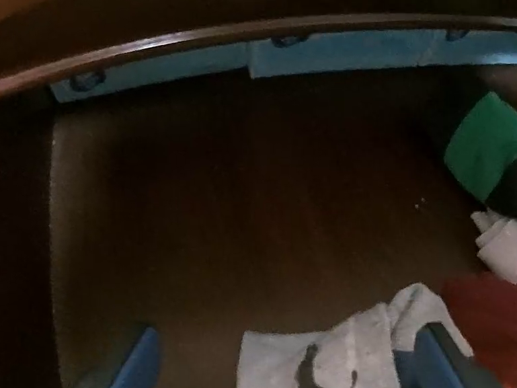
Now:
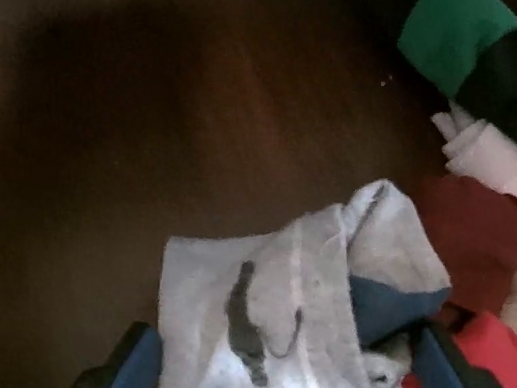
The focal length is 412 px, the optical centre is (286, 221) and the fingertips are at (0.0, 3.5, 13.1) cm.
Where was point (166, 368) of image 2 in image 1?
out of view
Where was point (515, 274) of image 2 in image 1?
out of view
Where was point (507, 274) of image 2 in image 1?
out of view
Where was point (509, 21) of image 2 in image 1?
out of view
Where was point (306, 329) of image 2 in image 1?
[360, 385]
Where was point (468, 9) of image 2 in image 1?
[496, 132]
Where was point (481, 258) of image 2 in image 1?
[500, 338]
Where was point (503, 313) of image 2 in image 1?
out of view
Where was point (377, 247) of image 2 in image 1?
[410, 331]
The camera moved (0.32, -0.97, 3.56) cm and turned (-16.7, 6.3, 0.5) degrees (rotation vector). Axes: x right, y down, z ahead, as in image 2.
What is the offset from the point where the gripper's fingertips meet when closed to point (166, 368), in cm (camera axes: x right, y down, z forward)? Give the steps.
Match in image 1: out of view, so can't triangulate
Depth by eye ≈ 11.3 cm
Right of the camera ≈ -3.6 cm
Down from the camera ≈ 4.4 cm
Offset = (right, down, depth) - fingertips = (-3.6, 4.4, 11.3) - (0.0, 3.5, 13.1) = (-3.6, 0.9, -1.8) cm
Would closing now pinch that exact spot? maybe
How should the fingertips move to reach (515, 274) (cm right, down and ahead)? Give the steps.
Match in image 1: out of view, so can't triangulate
Depth by eye ≈ 14.8 cm
Right of the camera ≈ 9.3 cm
Down from the camera ≈ 2.2 cm
Offset = (right, down, depth) - fingertips = (9.3, 2.2, 14.8) - (0.0, 3.5, 13.1) = (9.3, -1.3, 1.7) cm
Would closing now pinch that exact spot? no
